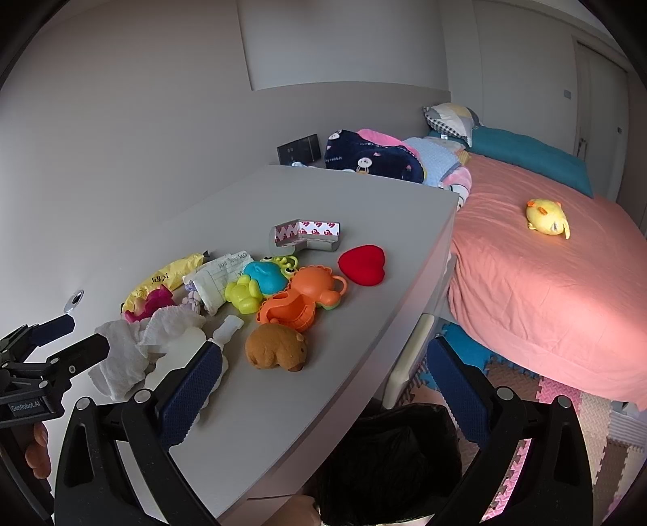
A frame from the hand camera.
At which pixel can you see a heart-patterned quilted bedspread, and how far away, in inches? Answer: No heart-patterned quilted bedspread in this image
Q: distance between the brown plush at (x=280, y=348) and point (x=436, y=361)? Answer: 4.4 inches
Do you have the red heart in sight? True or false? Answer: True
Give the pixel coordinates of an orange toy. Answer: (x=305, y=301)
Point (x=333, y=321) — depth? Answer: 8.5 inches
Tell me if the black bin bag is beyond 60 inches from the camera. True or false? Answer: False
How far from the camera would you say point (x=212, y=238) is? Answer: 14.0 inches
